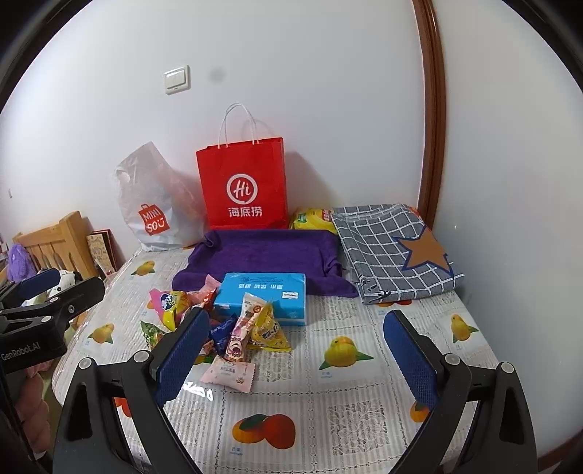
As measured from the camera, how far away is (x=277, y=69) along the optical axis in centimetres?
49.1

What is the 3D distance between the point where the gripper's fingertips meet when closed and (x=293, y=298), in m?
0.235

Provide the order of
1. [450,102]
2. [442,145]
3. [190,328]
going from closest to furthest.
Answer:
[190,328] < [450,102] < [442,145]

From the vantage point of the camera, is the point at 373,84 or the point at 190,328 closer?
the point at 190,328

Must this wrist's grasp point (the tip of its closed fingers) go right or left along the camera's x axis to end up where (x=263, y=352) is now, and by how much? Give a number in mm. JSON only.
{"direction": "left", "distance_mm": 54}

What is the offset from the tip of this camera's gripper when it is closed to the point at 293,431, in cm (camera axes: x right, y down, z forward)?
(-0.4, 20.0, 8.9)

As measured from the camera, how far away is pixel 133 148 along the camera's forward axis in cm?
57.7

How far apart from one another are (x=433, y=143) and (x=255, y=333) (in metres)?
0.717

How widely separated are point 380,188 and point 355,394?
61.5 centimetres

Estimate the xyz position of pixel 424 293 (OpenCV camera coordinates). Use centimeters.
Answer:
(26.4, 9.3, 40.1)

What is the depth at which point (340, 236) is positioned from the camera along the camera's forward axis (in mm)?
528

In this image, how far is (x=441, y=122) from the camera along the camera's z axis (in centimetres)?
50.3

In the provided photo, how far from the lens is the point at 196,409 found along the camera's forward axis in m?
0.236

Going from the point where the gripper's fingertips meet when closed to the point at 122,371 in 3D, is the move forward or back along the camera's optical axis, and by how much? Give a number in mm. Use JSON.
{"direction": "back", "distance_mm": 77}

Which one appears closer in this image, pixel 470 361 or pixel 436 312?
pixel 470 361

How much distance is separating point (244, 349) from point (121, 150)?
79.9 centimetres

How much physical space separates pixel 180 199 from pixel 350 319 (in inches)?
20.65

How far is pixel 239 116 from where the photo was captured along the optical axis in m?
0.565

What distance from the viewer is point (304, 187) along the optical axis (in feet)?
2.245

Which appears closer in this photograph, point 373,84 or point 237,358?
point 237,358

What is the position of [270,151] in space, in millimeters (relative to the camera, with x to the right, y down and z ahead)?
(-61, -233, 503)

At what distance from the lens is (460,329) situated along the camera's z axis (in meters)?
0.326

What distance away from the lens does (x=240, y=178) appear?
54.4 cm

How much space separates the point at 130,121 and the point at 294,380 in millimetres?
885

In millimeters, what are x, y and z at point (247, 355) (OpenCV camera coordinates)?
(-79, 174, 329)

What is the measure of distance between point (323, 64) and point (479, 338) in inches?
30.63

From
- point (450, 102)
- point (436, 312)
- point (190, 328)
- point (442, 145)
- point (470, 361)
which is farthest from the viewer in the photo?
point (442, 145)
